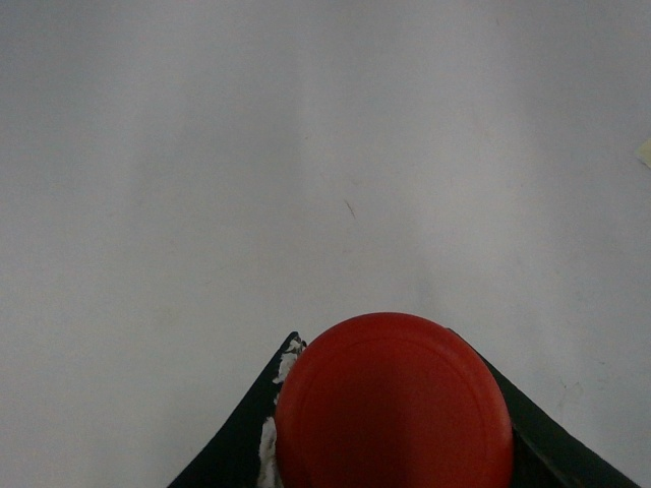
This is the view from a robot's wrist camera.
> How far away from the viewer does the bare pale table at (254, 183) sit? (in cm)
Around 17.5cm
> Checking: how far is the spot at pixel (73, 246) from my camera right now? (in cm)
Around 16.9cm
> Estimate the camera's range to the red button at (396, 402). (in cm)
Around 6.7cm
